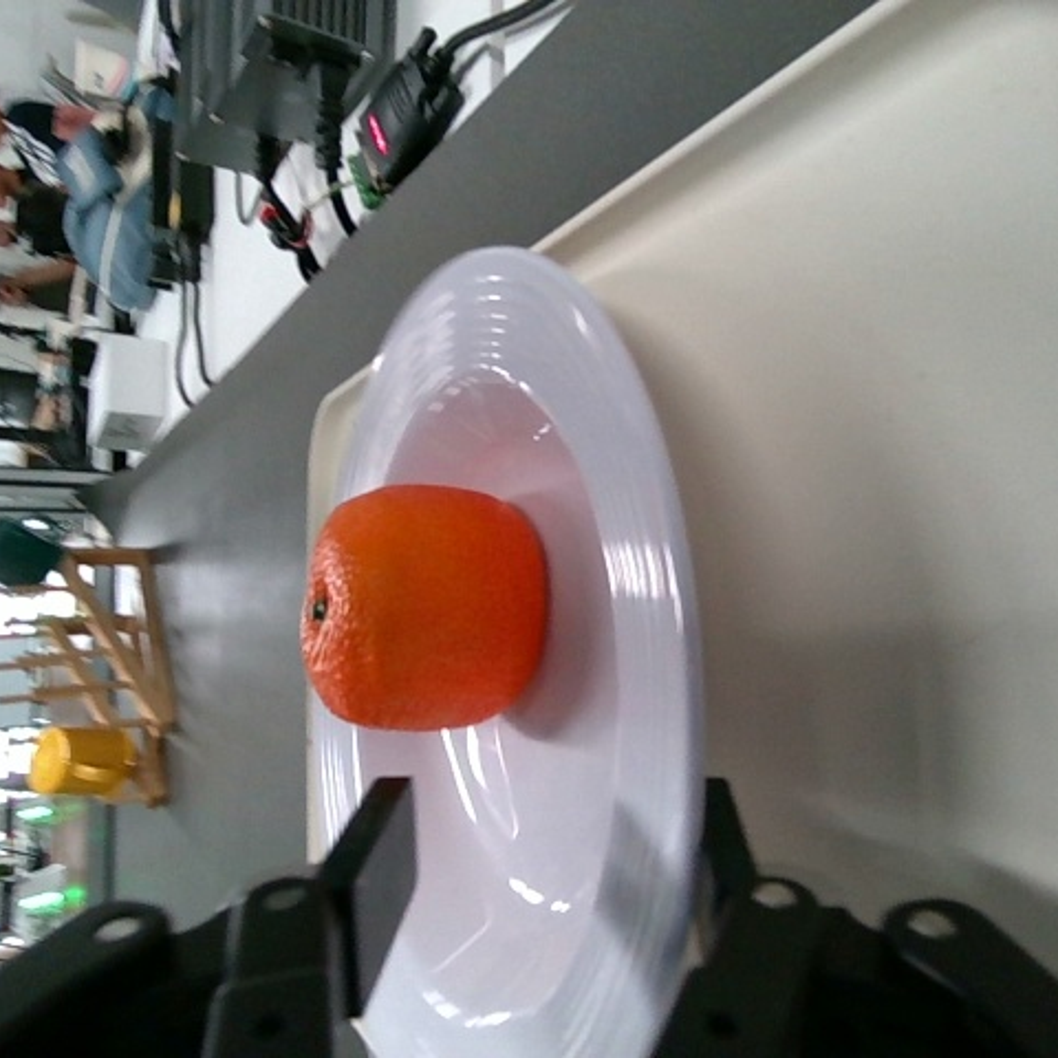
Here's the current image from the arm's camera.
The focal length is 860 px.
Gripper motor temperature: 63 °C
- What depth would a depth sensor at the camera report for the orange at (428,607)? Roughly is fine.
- ~21cm
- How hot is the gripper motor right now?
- 63 °C
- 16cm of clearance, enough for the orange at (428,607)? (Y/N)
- Y
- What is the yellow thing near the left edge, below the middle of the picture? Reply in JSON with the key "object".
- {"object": "mug"}
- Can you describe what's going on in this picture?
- The view is turned sideways, with a piece of orange citrus fruit sitting on a shiny white plate, and the plate rests on a cream tray between two black gripper fingers. Beyond the tray is a grey tabletop with a wooden rack holding a yellow mug. Black cables, electronic gear and a cluttered room fill the background.
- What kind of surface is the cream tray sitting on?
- A grey tabletop
